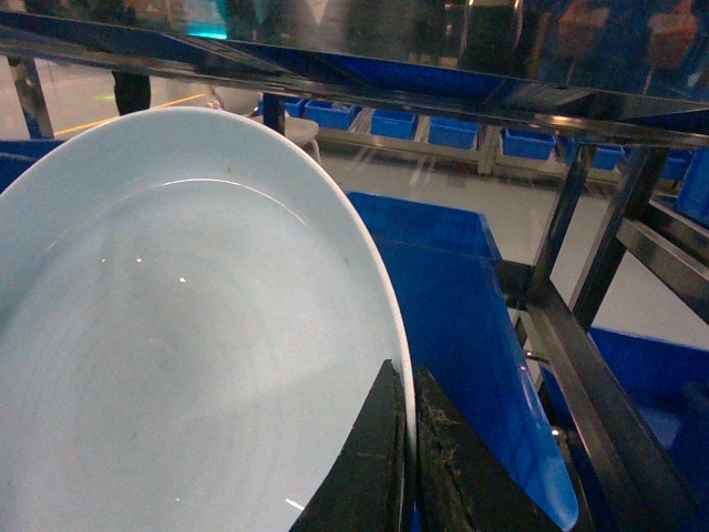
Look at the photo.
deeper object, the spot at x=160, y=181 vs the spot at x=680, y=494: the spot at x=680, y=494
the spot at x=388, y=505 observed depth: 2.5 in
the spot at x=414, y=391 observed depth: 3.4 in
camera range to the spot at x=57, y=375: 5.5 in
the spot at x=191, y=468 distance from lens: 4.7 in
the spot at x=124, y=437 distance from lens: 5.1 in
the spot at x=124, y=437 → the spot at x=680, y=494 length: 21.1 in
